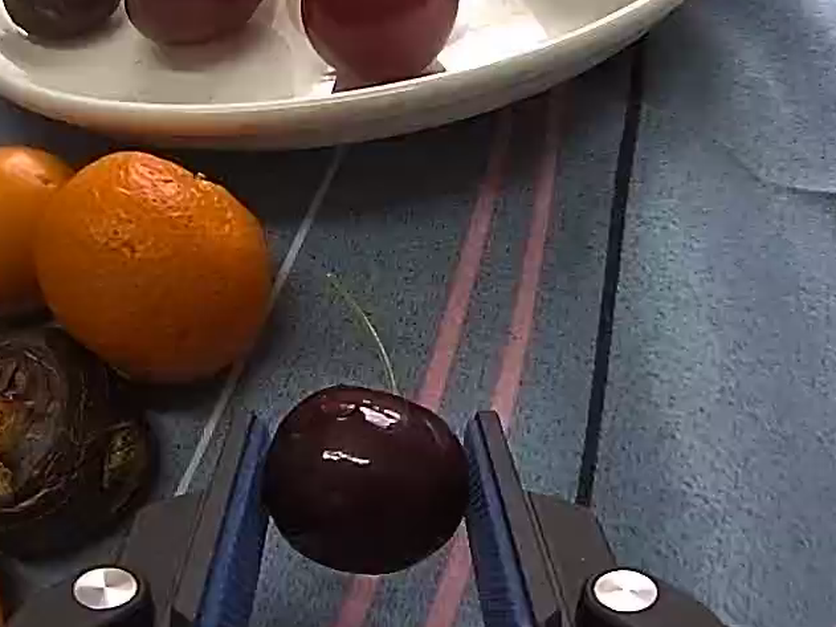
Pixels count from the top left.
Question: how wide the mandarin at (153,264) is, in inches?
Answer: 1.8 inches.

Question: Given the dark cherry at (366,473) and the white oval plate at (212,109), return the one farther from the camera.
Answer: The white oval plate.

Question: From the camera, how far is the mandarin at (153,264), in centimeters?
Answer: 13.6 centimeters.

